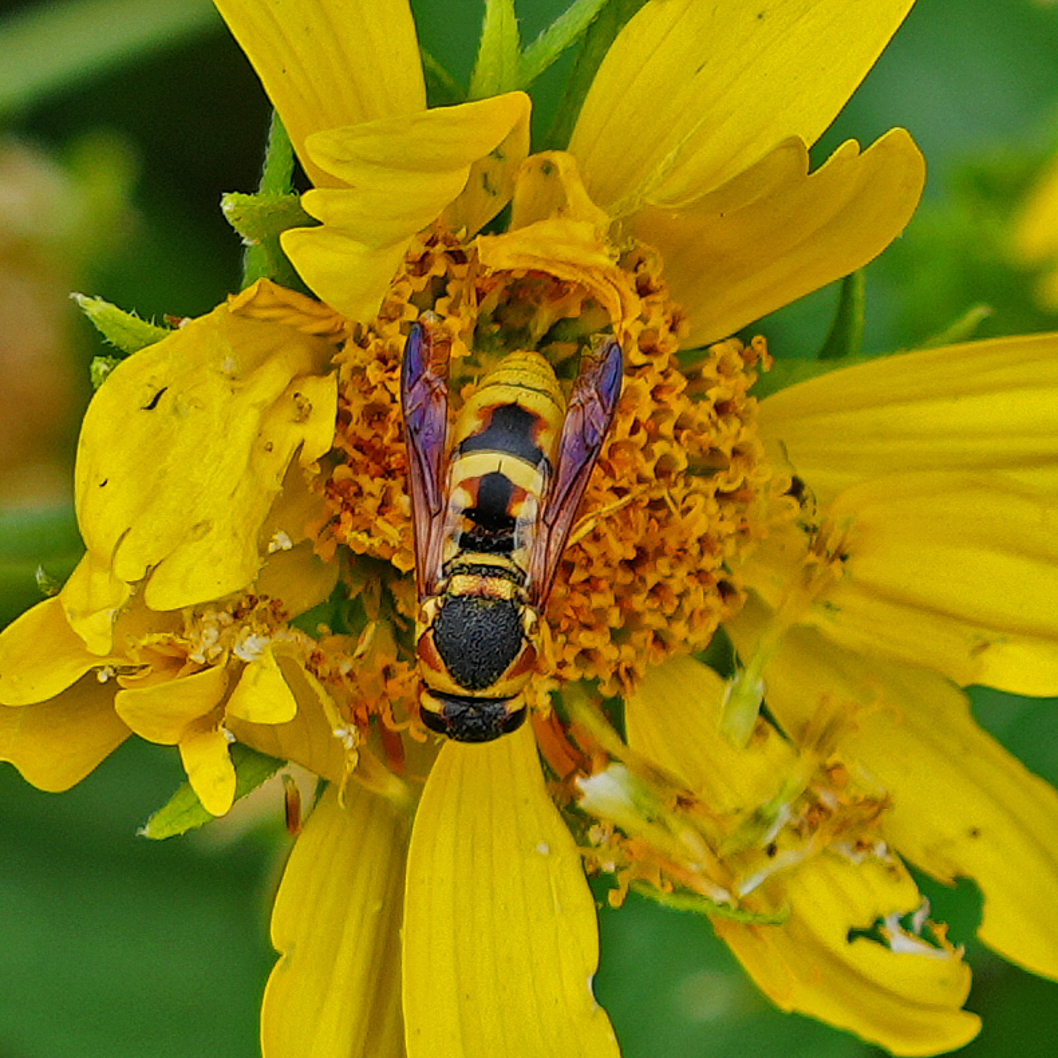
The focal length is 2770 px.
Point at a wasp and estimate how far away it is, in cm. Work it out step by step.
Position in the image: (493, 518)
Endpoints: (465, 739), (513, 354)
Size in the image = sqrt((513 - 465)^2 + (739 - 354)^2) = 388 px
True size ≈ 1.2 cm
Depth = focal length * true size / size in the image = 2770 * 1.2 / 388 = 8.6 cm
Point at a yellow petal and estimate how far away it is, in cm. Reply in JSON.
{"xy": [194, 454], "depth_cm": 8.4}
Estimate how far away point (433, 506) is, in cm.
8.7
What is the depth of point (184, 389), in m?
0.08
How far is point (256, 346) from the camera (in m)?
0.09
